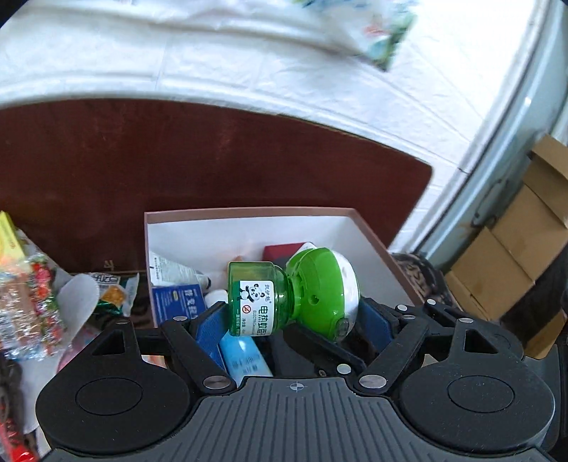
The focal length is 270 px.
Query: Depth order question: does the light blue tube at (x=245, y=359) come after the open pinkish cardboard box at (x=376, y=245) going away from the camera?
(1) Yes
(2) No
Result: (2)
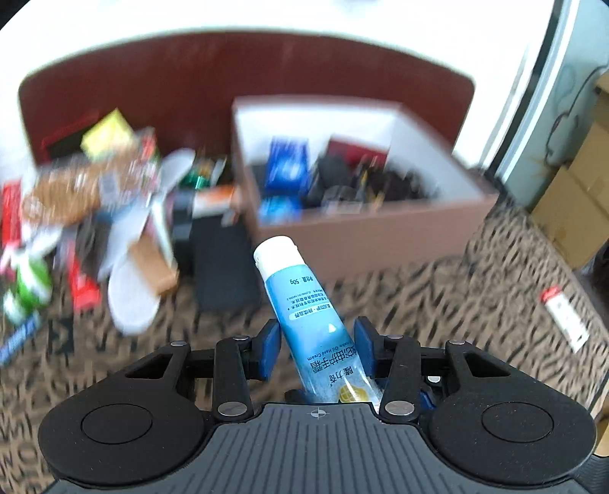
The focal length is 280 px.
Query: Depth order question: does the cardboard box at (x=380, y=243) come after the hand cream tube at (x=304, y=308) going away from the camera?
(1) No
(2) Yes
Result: (2)
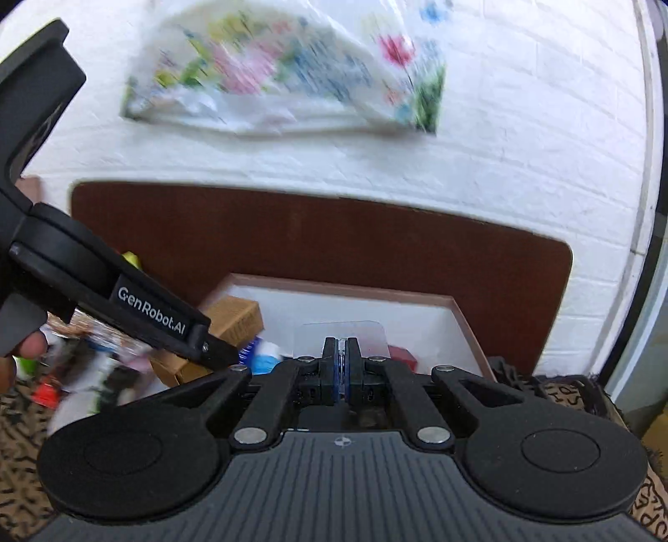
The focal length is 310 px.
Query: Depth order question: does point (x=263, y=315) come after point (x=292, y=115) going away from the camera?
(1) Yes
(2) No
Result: (1)
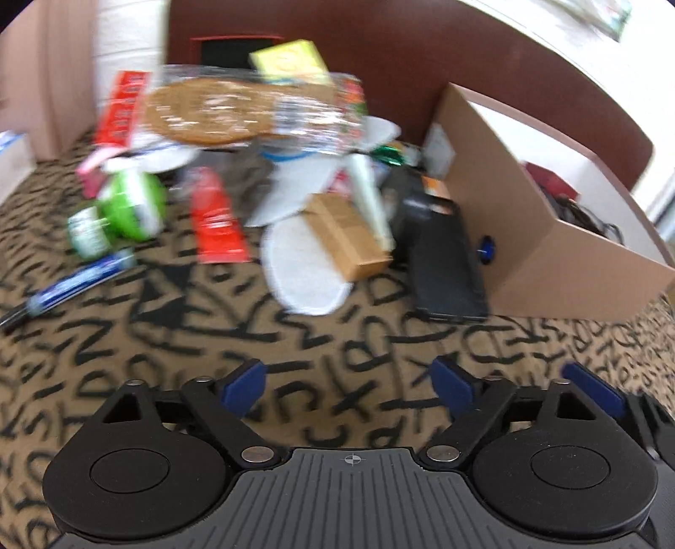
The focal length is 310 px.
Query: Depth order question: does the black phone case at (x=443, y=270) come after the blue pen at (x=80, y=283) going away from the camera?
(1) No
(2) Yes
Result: (2)
